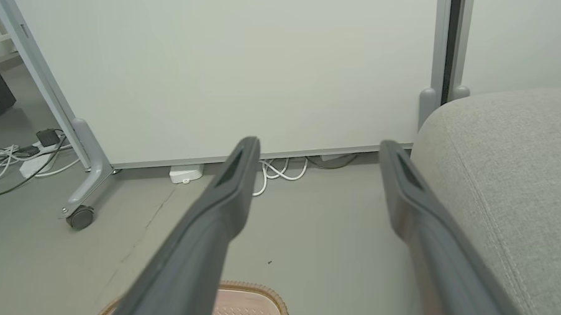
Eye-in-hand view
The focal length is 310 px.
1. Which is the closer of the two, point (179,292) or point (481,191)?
Point (179,292).
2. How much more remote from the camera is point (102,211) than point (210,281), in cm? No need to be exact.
85 cm.
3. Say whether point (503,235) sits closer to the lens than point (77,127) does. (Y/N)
Y.
